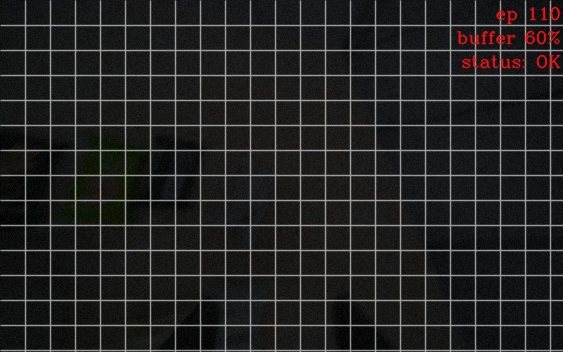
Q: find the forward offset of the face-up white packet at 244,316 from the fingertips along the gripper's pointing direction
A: 42 millimetres.
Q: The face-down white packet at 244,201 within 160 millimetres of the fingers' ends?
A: Yes.
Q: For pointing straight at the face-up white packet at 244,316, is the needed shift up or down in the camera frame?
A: Down.
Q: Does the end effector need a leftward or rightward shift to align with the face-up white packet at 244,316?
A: Left.
